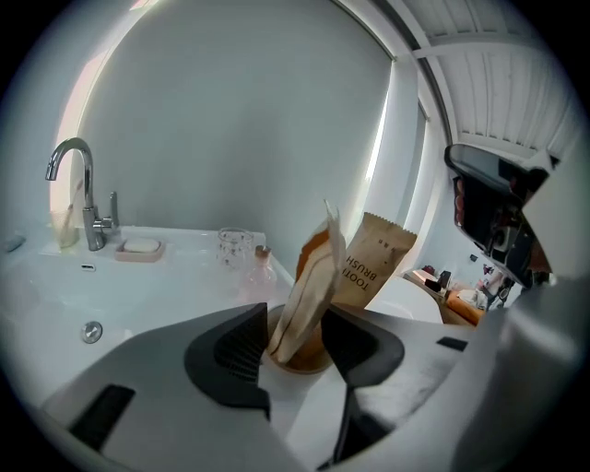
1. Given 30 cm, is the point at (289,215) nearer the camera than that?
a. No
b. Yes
a
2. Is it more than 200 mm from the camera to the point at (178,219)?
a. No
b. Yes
b
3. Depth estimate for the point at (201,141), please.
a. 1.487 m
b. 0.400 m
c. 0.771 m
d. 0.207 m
b
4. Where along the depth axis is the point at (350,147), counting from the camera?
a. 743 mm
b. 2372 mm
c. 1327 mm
a
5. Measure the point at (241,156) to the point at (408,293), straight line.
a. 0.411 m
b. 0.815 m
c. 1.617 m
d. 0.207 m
c
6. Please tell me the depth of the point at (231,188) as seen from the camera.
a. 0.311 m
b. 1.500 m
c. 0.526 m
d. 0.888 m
c
